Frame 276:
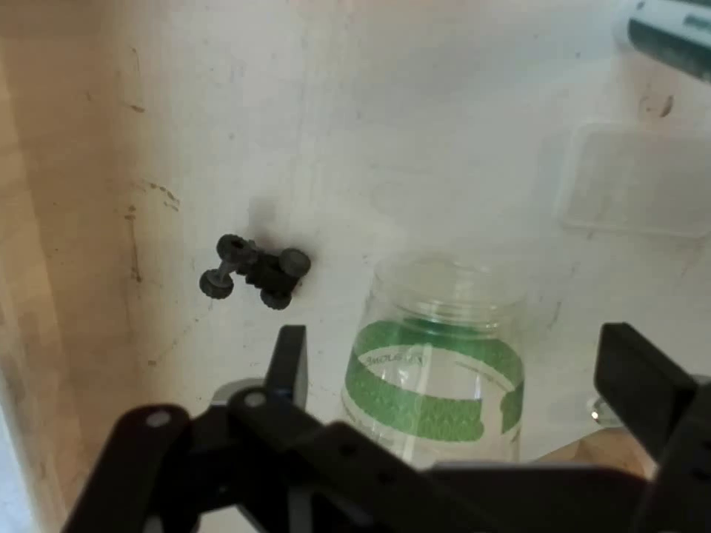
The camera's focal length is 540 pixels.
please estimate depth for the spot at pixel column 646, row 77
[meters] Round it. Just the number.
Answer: 0.17
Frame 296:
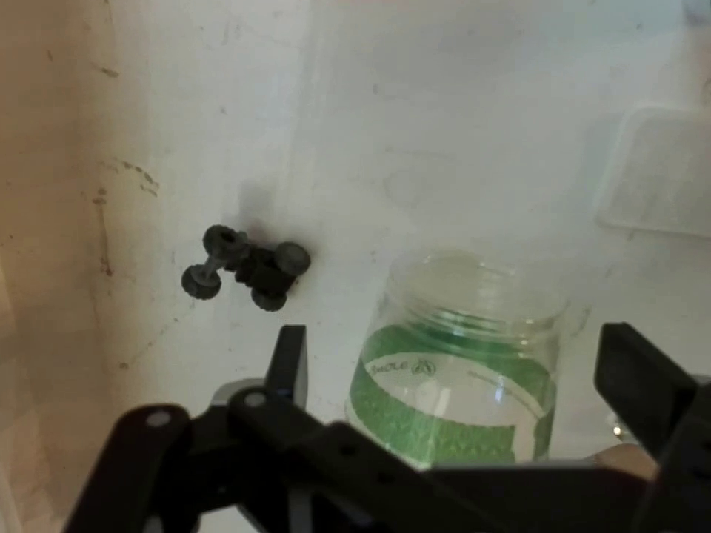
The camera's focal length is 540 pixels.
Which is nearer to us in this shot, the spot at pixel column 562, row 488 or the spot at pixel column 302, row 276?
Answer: spot at pixel column 562, row 488
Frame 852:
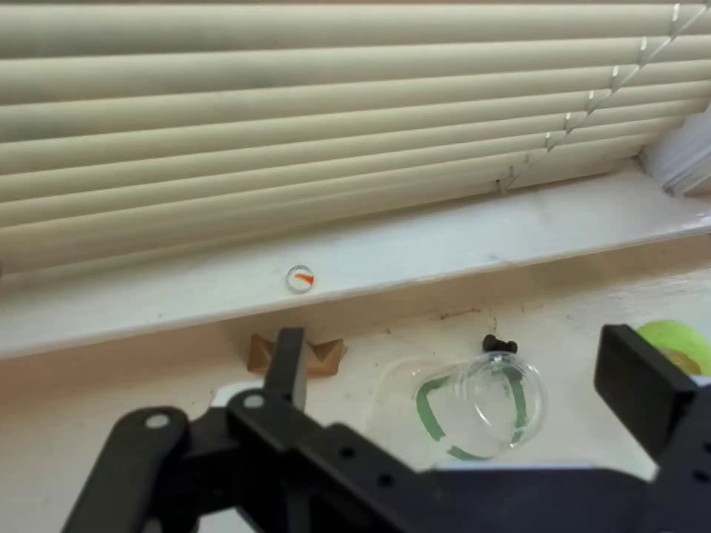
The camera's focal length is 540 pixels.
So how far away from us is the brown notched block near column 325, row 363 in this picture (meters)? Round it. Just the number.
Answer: 0.38
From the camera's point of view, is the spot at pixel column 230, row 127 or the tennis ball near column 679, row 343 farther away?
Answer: tennis ball near column 679, row 343
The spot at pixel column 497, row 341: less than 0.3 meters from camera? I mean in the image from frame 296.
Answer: Yep.
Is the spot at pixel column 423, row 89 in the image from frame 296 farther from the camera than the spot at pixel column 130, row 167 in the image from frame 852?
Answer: Nope.
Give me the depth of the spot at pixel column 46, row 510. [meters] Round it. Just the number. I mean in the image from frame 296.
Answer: 0.27
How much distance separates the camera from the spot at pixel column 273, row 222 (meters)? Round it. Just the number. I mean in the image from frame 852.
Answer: 0.34
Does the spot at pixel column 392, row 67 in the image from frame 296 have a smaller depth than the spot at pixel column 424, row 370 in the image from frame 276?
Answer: Yep.
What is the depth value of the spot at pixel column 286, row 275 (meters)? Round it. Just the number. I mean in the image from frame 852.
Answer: 0.34
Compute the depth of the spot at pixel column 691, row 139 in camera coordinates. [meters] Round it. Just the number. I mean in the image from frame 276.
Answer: 0.18
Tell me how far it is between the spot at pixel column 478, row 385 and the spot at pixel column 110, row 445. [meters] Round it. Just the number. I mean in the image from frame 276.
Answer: 0.12
